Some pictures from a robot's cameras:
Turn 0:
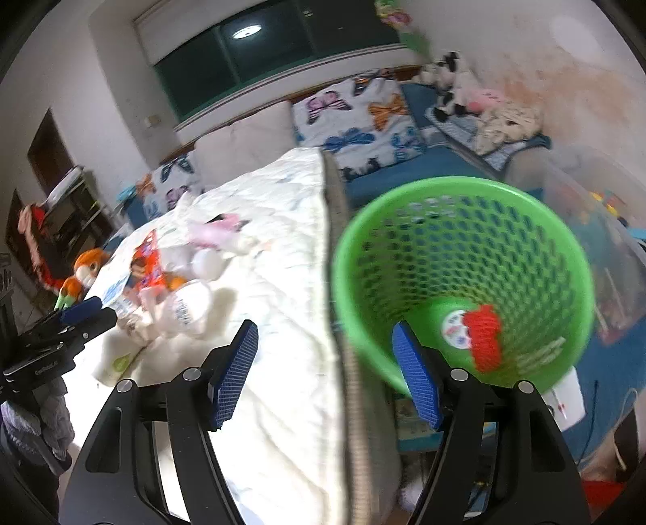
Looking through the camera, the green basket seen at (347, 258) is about 9 in away.
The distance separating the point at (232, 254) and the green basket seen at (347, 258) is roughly 7 in.
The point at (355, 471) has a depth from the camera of 5 in.
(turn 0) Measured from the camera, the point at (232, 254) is 13 in away.
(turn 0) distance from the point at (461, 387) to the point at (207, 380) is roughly 3 in
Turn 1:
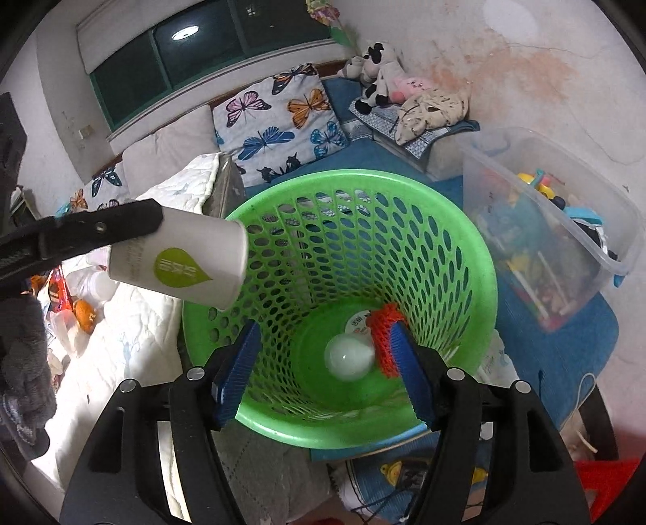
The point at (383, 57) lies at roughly 32 in from the camera.
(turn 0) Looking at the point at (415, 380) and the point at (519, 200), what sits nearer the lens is the point at (415, 380).
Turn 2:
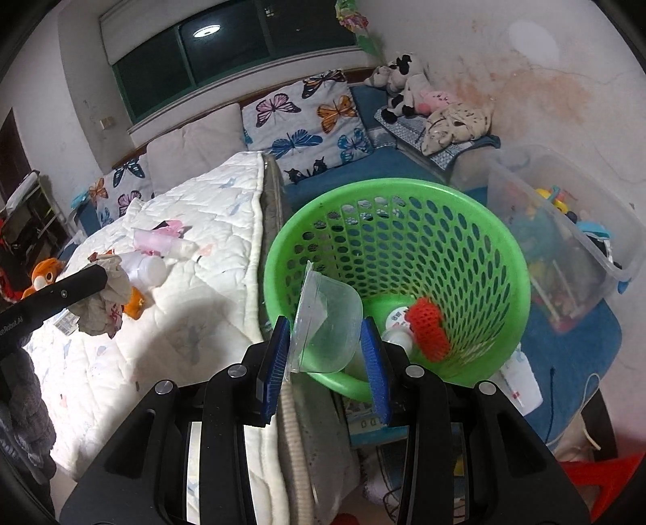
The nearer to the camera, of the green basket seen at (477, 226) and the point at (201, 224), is the green basket seen at (477, 226).
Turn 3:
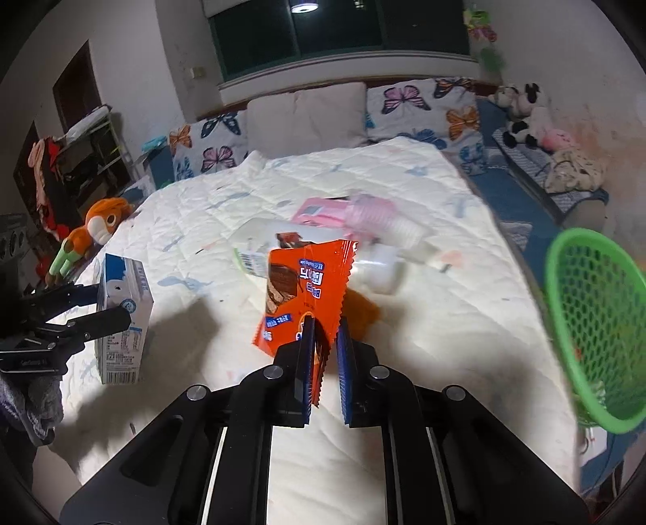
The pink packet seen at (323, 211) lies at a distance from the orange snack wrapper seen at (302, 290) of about 6 in.
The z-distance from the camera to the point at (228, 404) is 3 in.
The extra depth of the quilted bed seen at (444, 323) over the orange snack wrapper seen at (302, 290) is 2 in.
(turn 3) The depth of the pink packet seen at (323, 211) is 11 in.
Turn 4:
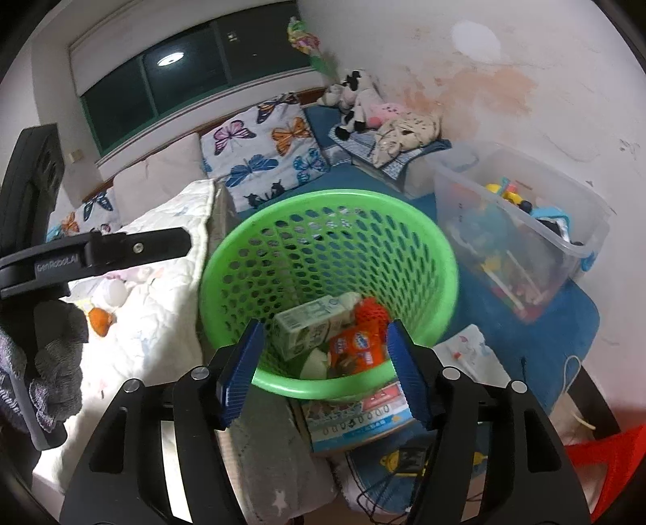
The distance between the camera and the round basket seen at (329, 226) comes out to 14 in.
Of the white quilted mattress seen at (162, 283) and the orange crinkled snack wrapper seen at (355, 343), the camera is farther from the orange crinkled snack wrapper.
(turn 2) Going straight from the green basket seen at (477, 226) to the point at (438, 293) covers 6 in.
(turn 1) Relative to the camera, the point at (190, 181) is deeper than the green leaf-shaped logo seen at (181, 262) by 12 in.
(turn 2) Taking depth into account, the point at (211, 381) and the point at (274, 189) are 15 in apart.
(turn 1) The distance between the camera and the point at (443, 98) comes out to 27 in.
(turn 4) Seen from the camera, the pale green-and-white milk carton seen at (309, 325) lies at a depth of 13 in.
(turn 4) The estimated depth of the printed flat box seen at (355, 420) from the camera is 13 in.
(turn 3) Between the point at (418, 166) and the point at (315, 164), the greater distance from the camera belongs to the point at (315, 164).
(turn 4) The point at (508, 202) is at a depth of 13 in.
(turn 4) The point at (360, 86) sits 38 in from the camera.
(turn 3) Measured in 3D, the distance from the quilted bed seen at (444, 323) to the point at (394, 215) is 4 in.
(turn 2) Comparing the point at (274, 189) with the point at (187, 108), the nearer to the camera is the point at (274, 189).
